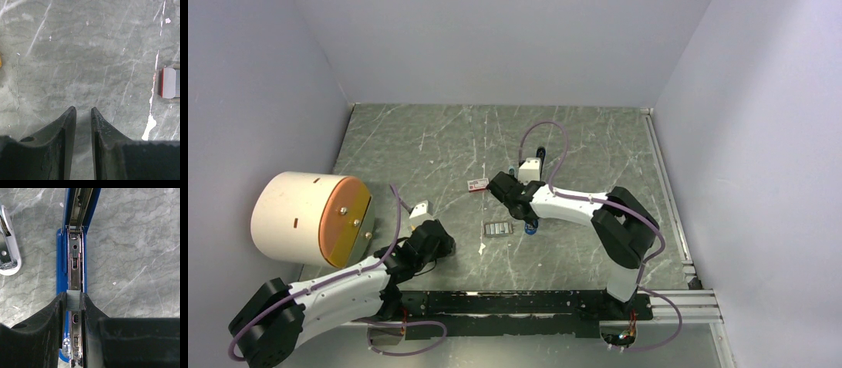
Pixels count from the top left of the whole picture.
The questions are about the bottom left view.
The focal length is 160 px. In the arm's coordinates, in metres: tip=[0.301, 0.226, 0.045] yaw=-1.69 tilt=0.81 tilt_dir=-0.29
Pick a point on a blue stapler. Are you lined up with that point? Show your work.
Blue stapler: at (60, 263)
Going straight down, the gripper lands at: (73, 297)
Gap right in the picture ≈ -0.010 m
Gap up in the picture ≈ 0.032 m
Picture right, in the arm's axes = (cos(yaw), sin(yaw)) = (cos(-1.69), sin(-1.69)) = (-0.119, -0.993)
Picture up, in the arm's axes = (-sin(yaw), cos(yaw)) = (0.993, -0.119)
Move = gap right · picture right + gap up · picture up = -0.010 · (-0.119, -0.993) + 0.032 · (0.993, -0.119) = (0.033, 0.006) m
Goal = tip + move = (0.301, 0.226) + (0.033, 0.006) = (0.334, 0.232) m
Length of the move = √(0.033² + 0.006²) = 0.034 m
Lined up (within 0.02 m)? 0.034 ≥ 0.02, so no
